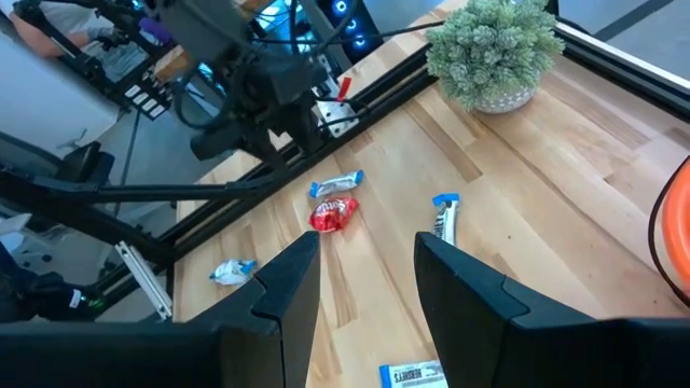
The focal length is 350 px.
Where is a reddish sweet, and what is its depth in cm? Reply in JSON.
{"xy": [329, 219], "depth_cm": 50.9}
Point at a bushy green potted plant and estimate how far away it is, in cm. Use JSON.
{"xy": [494, 42], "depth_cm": 38.8}
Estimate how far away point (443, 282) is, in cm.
8.5
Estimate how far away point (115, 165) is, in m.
2.84
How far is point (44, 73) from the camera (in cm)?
238.0
